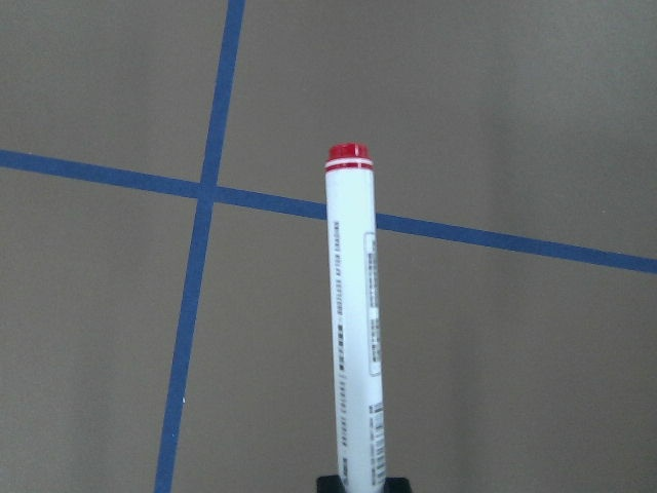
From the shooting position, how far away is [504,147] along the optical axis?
0.313 metres

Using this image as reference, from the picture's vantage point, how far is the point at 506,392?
0.315 metres

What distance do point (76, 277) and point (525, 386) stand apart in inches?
11.51

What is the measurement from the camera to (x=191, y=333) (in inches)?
11.50

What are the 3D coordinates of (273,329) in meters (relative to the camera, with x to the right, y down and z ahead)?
(-0.034, 0.050, 0.298)

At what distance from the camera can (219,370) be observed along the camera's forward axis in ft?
0.965

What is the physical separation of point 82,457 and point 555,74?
0.386m

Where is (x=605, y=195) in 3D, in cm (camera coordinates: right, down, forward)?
(18.7, -3.6, 32.2)

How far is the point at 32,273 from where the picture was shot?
28.1 centimetres

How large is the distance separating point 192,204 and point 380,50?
0.153 metres

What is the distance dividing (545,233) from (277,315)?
185mm

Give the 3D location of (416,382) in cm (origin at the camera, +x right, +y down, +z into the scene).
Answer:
(5.7, 8.7, 30.8)

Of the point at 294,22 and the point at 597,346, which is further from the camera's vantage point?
the point at 597,346

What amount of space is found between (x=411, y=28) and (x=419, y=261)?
0.150 meters

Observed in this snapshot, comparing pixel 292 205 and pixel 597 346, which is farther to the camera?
pixel 597 346

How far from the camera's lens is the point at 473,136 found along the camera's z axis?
1.021 feet

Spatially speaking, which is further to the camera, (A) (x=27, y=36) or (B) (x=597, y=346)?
(B) (x=597, y=346)

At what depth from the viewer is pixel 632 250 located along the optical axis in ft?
1.061

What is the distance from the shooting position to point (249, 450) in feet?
0.972

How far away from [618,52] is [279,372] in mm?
310

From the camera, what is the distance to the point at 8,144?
0.915 ft
